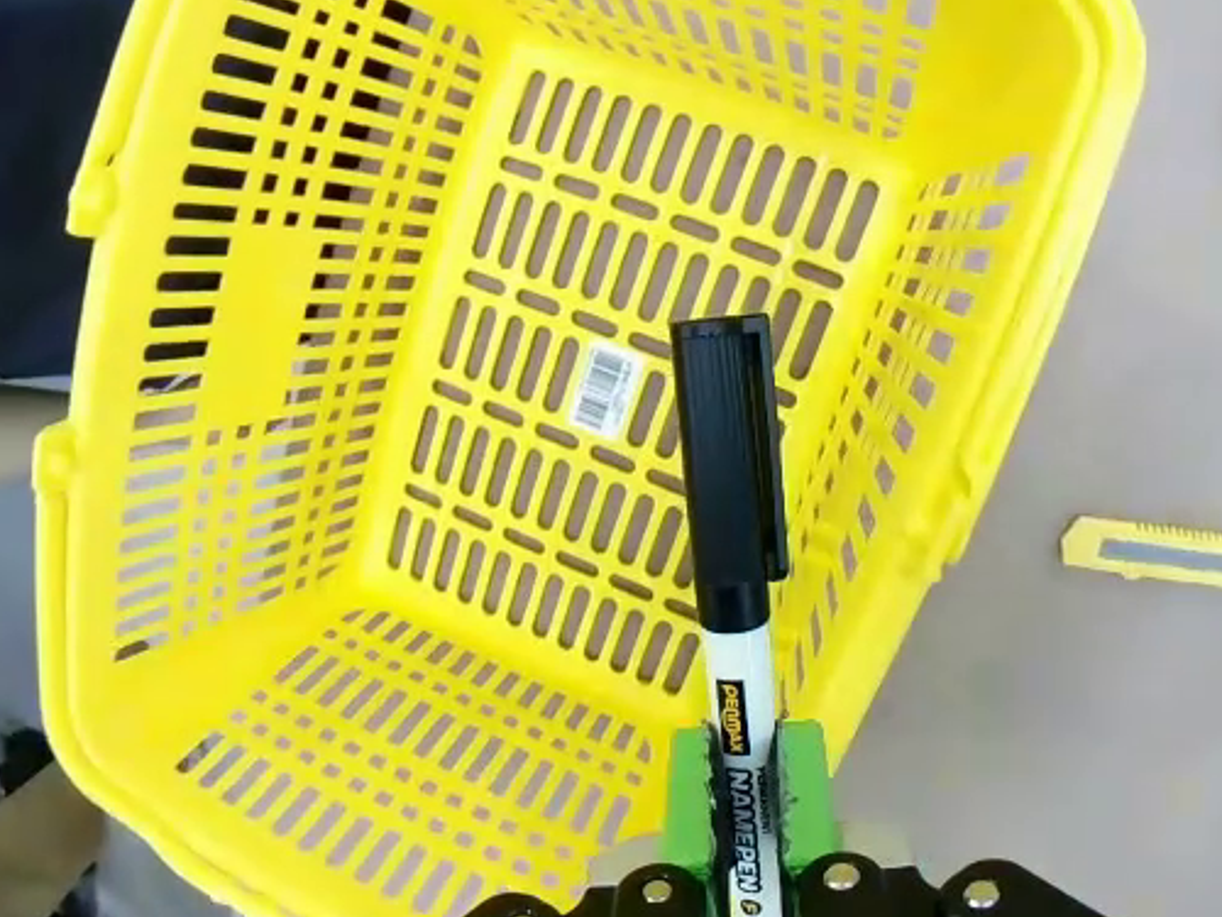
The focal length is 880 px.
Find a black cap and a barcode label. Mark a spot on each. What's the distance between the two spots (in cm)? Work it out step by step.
Black cap: pixel (727, 399), depth ≈ 12.9 cm
Barcode label: pixel (607, 392), depth ≈ 38.2 cm
Gap in the image plane ≈ 5.5 cm
Depth gap = 38.2 − 12.9 = 25.3 cm
Total distance = √(gap in the image plane² + depth gap²) = √(5.5² + 25.3²) = 25.9 cm
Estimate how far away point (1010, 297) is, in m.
0.173
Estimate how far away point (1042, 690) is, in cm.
38.7
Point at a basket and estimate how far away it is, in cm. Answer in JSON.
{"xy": [416, 174], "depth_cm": 33.8}
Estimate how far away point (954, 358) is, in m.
0.191
